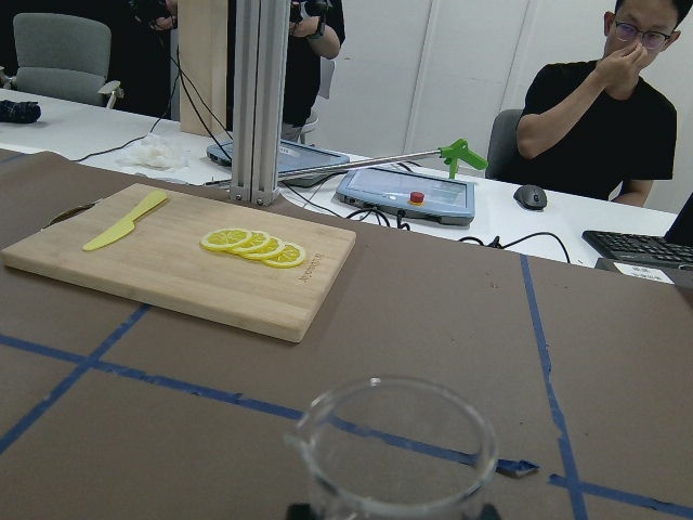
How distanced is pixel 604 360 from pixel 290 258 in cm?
35.3

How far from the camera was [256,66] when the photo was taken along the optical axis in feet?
2.131

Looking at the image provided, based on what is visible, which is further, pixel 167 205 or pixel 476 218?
pixel 476 218

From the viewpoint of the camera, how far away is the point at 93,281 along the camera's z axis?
0.502 metres

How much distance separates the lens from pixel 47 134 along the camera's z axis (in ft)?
4.009

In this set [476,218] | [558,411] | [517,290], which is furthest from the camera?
[476,218]

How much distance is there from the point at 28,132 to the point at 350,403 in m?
1.206

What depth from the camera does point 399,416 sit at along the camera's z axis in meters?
0.396

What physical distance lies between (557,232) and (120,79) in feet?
7.713

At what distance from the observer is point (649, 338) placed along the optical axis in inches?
22.31

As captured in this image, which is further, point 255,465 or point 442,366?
point 442,366

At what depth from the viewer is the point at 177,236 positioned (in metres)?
0.594

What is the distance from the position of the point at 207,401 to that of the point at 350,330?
0.530ft

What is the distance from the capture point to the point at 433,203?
1065 mm

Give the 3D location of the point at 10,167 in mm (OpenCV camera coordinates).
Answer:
(-512, -138, 757)

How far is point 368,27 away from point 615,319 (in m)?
2.152

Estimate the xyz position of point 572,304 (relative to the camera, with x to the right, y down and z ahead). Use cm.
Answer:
(27.4, 5.7, 61.1)

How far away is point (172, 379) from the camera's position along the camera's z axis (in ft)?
1.355

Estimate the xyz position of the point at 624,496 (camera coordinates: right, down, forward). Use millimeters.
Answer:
(204, 176, 368)

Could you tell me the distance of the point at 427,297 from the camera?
58.2 cm

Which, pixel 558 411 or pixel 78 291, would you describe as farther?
pixel 78 291

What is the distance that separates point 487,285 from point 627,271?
31.7 centimetres

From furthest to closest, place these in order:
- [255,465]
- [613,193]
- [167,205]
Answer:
[613,193] > [167,205] > [255,465]
